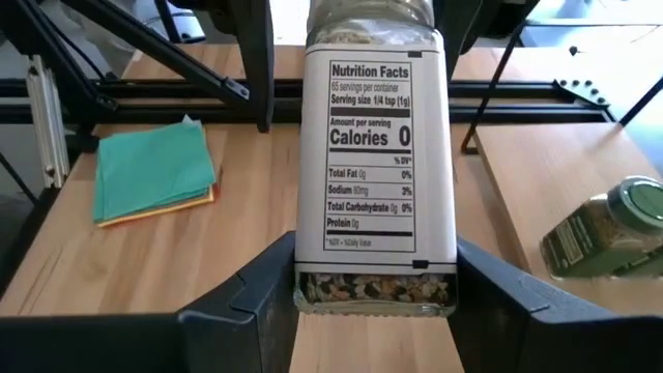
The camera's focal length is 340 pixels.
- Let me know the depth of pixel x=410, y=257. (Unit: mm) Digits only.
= 83
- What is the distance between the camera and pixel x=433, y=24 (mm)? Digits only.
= 104
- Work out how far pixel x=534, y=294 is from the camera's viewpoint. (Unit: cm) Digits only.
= 6.4
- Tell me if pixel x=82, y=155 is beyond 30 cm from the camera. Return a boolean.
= true
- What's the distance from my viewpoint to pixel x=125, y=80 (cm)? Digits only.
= 48.7
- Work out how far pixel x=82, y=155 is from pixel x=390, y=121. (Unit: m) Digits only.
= 0.487
